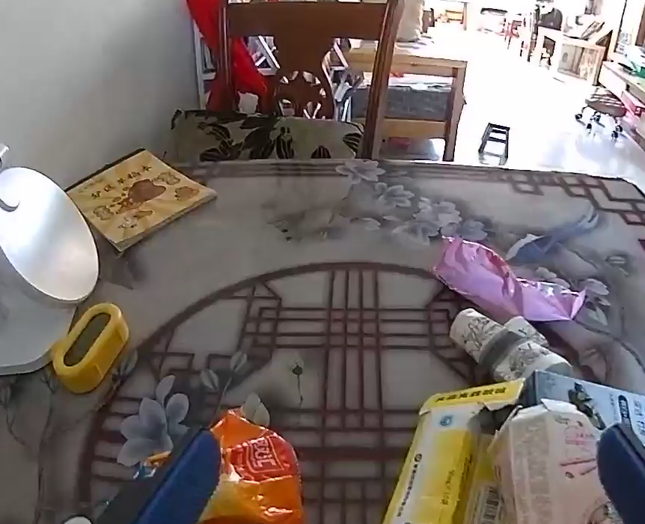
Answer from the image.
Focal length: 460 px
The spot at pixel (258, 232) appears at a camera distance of 21 in.
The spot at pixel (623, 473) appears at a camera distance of 3 in.
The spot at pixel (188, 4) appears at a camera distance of 38 in.
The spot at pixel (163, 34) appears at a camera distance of 35 in.
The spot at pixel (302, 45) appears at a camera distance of 37 in.
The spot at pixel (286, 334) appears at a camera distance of 16 in.
